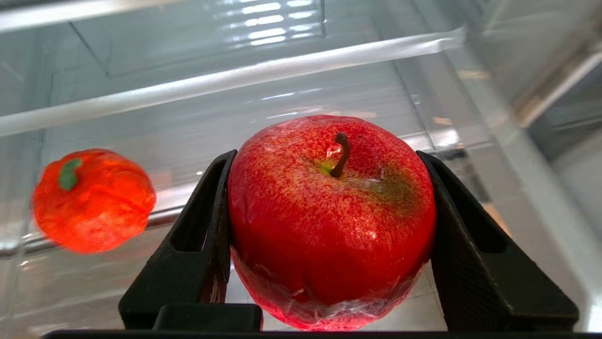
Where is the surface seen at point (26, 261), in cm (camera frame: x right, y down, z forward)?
(-27.0, 9.0, 29.7)

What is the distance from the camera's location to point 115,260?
29.9 cm

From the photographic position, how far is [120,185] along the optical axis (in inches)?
9.11

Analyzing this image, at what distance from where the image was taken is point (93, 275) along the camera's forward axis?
0.29m

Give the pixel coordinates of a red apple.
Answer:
(331,218)

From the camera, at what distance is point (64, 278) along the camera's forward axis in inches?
11.45

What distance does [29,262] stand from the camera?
0.30m

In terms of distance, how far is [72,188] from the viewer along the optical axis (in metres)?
0.21

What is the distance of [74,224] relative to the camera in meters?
0.21

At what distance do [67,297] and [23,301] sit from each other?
1.54 inches

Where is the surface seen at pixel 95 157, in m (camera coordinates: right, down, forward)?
(-0.155, -0.009, 0.228)

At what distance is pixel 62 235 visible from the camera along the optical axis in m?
0.21
